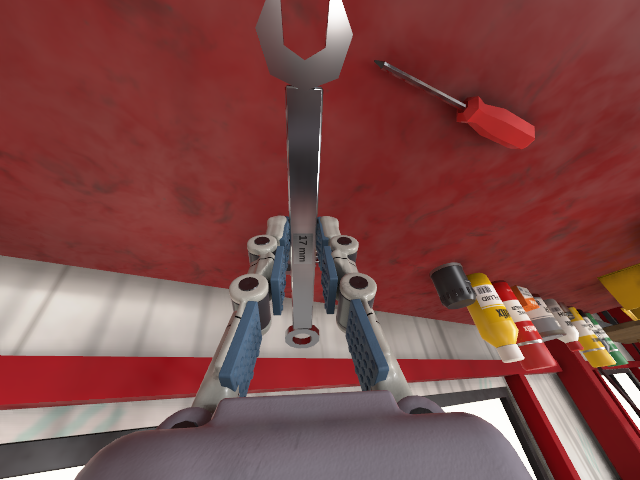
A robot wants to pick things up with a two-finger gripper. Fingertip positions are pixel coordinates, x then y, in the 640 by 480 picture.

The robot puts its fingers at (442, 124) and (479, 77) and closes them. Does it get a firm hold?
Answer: Yes

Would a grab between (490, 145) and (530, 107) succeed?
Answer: No

